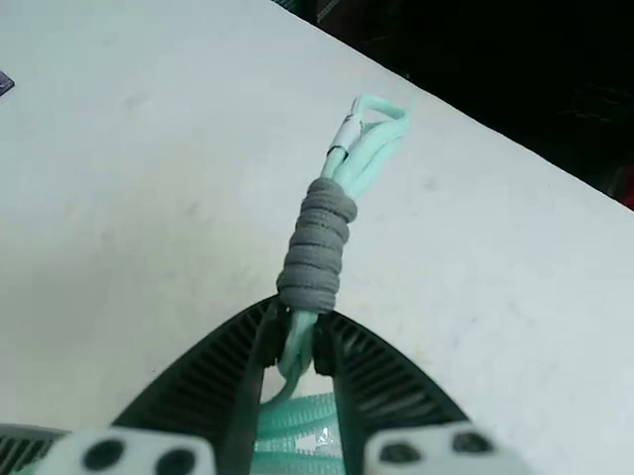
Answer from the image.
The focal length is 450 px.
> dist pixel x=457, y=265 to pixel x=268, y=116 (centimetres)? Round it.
23 cm
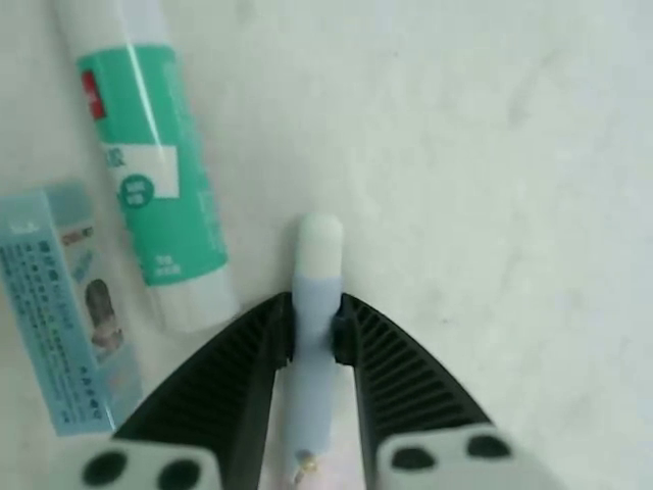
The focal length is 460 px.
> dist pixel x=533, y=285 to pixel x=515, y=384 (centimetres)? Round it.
4 cm
